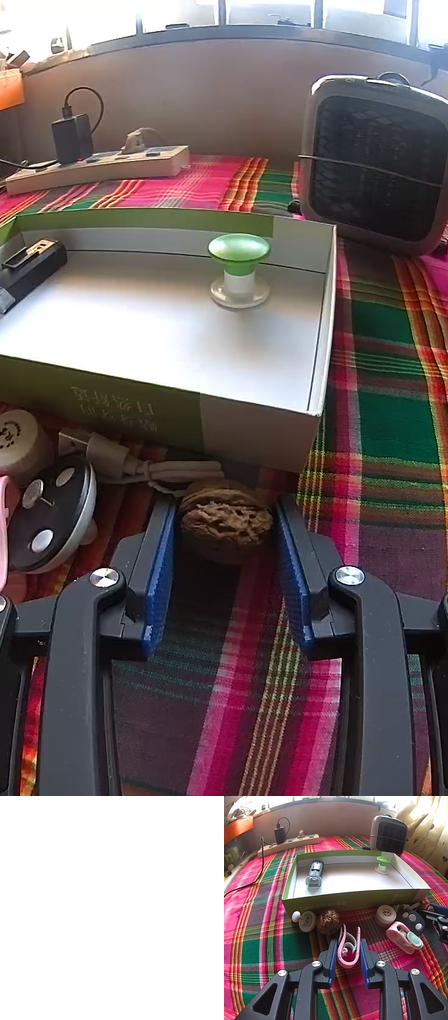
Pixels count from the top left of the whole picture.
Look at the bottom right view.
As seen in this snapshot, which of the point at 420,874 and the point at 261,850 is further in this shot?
the point at 261,850

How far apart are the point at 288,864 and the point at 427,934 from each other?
0.335 meters

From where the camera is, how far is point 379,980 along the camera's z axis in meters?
0.058

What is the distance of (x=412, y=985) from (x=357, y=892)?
0.368 ft

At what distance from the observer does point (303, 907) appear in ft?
0.451

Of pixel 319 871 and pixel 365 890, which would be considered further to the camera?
pixel 319 871

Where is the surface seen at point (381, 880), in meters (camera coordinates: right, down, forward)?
(0.091, -0.055, 0.210)

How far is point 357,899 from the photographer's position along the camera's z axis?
0.465 ft

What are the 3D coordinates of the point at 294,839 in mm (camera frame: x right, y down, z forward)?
(-169, -266, 364)

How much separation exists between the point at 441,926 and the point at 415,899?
0.081 metres

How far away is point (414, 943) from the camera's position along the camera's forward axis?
10.1 cm

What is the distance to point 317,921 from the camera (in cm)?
12.7

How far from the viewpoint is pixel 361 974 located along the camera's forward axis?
103 mm

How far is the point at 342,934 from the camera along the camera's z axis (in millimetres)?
120

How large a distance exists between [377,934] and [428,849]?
79.4 centimetres

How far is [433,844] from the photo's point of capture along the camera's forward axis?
443mm

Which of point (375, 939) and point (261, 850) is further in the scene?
point (261, 850)
